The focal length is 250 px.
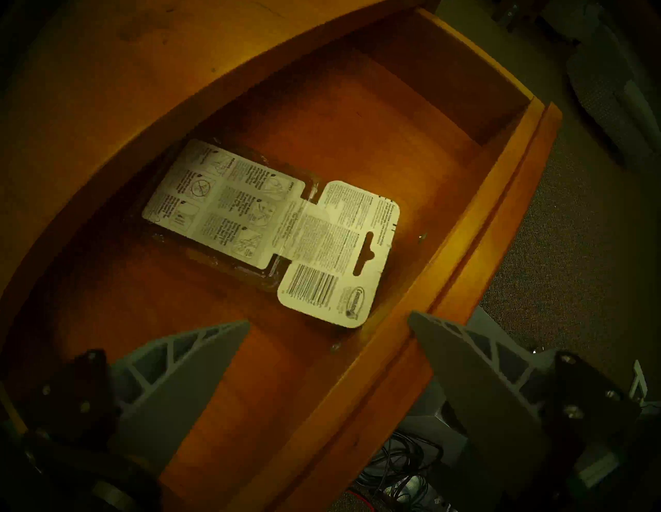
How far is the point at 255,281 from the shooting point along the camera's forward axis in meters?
0.155

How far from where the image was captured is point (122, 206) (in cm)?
17.5

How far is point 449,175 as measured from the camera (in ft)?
0.776

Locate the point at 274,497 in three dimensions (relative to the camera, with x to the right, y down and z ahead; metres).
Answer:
(-0.025, 0.107, 0.093)

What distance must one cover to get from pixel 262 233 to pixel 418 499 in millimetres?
765

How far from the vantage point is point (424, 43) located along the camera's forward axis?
0.676 feet

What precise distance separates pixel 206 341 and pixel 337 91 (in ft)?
0.831

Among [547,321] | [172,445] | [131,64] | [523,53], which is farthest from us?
[523,53]

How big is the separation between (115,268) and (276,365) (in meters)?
0.141

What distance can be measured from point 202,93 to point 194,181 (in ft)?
0.243

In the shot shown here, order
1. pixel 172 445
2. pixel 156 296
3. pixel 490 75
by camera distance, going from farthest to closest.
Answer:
pixel 490 75 > pixel 156 296 > pixel 172 445

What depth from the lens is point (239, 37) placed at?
110mm

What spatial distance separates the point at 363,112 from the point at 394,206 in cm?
11.9

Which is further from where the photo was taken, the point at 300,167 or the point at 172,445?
the point at 300,167

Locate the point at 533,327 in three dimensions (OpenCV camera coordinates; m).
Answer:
(0.723, 0.250, 0.795)

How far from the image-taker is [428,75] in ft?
0.757

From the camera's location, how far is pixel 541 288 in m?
0.836

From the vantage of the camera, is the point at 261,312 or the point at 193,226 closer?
the point at 193,226

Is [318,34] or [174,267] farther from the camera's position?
[174,267]

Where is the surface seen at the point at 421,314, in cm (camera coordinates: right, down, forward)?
(3.9, 2.4, 10.3)

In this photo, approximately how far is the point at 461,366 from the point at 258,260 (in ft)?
0.407

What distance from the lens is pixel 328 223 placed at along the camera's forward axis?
0.171m

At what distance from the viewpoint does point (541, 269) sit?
854 mm
